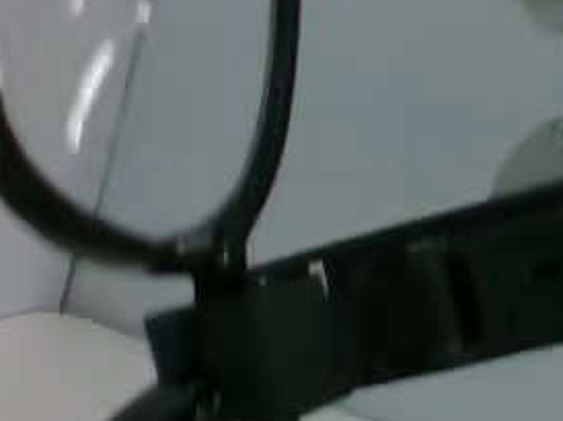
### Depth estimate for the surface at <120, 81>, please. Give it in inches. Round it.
~33 in

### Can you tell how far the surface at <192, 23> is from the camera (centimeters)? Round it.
~82 cm

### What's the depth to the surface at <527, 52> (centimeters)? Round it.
~74 cm

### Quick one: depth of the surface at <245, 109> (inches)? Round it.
~32 in

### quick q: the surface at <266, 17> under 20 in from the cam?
no

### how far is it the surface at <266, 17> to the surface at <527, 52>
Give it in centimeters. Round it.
~17 cm

